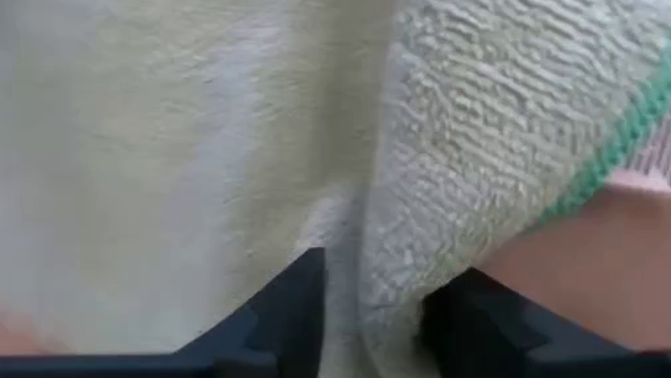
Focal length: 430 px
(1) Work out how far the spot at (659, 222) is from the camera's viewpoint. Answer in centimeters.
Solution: Depth: 8.5 centimeters.
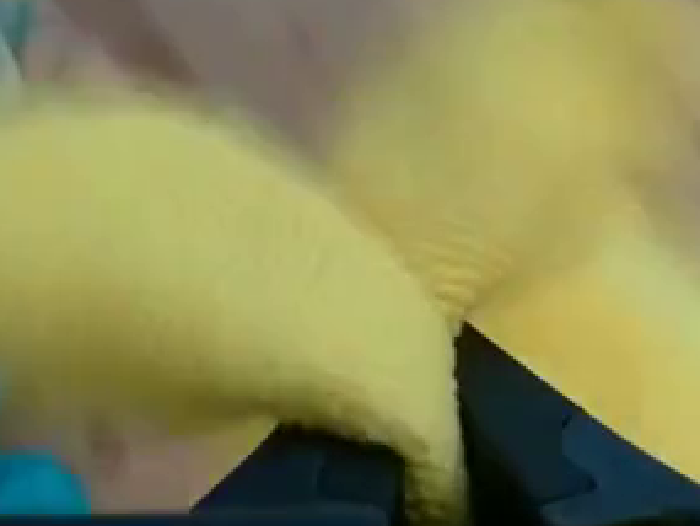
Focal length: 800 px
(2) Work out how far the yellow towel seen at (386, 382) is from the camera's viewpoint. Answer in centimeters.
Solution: Depth: 7.4 centimeters.
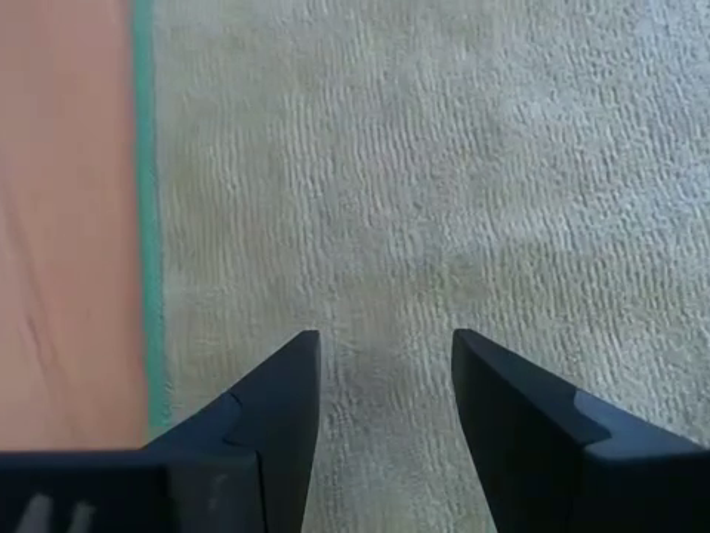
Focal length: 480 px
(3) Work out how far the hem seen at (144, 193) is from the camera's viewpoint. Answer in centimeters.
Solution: Depth: 13.4 centimeters.
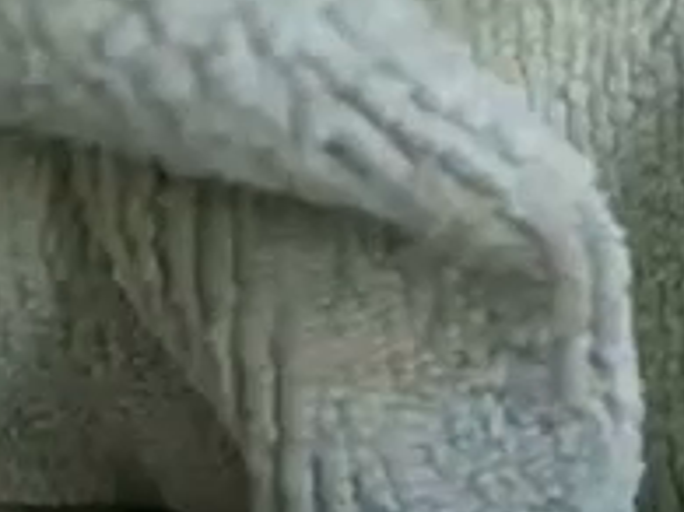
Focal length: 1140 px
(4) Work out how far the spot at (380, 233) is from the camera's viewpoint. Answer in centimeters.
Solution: Depth: 7.8 centimeters.
